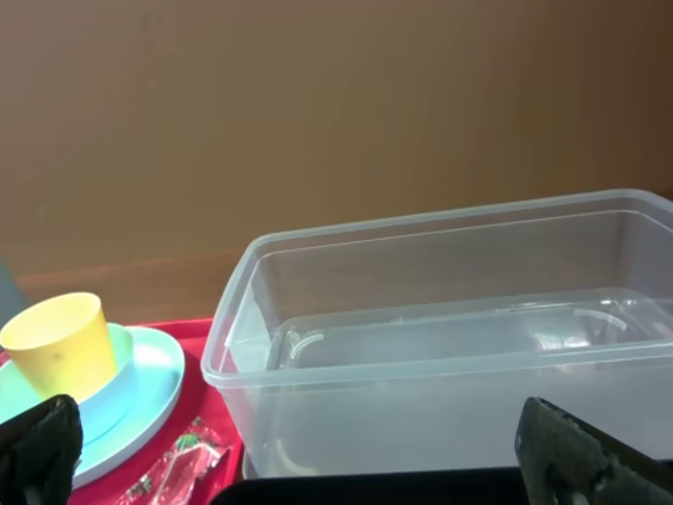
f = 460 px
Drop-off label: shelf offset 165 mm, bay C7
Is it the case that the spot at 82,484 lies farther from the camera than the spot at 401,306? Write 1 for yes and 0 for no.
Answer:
0
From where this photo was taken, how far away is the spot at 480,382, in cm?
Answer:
23.3 centimetres
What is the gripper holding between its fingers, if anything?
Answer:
Nothing
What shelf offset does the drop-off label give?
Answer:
165 mm
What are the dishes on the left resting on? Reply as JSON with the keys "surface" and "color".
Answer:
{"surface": "tray", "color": "red"}
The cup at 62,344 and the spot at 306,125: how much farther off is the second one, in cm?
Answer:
26.0 centimetres
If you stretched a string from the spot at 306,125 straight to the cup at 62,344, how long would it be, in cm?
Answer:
37.9 centimetres
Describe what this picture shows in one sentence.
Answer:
An empty clear plastic container sits beside a red tray holding a yellow cup, light blue dishes and a shiny wrapper, with dark gripper fingers at the lower edges.
